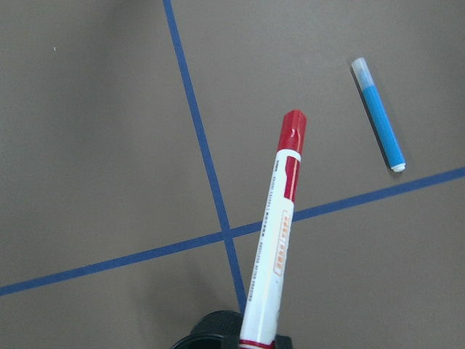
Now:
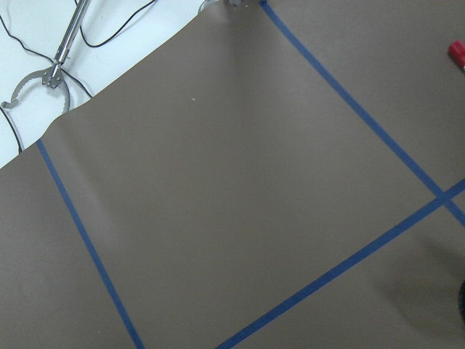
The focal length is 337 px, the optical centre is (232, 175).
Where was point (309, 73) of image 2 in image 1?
[170, 65]
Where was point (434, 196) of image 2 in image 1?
[220, 230]
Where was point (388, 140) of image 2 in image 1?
[206, 161]
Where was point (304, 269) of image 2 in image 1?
[78, 252]
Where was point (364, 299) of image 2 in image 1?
[115, 300]
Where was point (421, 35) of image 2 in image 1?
[286, 69]
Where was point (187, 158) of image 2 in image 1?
[22, 104]
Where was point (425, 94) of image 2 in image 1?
[259, 130]
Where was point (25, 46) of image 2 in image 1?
out of view
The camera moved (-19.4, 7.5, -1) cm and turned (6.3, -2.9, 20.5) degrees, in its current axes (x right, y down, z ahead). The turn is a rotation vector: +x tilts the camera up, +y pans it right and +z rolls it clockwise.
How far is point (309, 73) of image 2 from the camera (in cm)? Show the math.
In image 1: (170, 65)
Lens distortion: small
Without the rotation = (170, 65) rotated by (-6.3, 2.9, -20.5) degrees = (162, 129)
Parallax in x = 162 - 309 = -147 px
Pixels from centre = 162 - 232 = -70 px
Depth = (focal length × move right - pixels from centre × move ahead) / parallax = (337 × (-19.4) - (-70) × (-1)) / (-147) = (-6537.8 - 70) / (-147) = -6607.8 / (-147) = 45.0 cm
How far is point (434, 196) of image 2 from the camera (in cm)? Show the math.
In image 1: (220, 230)
Lens distortion: small
Without the rotation = (220, 230) rotated by (-6.3, 2.9, -20.5) degrees = (264, 266)
Parallax in x = 264 - 434 = -170 px
Pixels from centre = 264 - 232 = 32 px
Depth = (focal length × move right - pixels from centre × move ahead) / parallax = (337 × (-19.4) - 32 × (-1)) / (-170) = (-6537.8 - (-32)) / (-170) = -6505.8 / (-170) = 38.3 cm
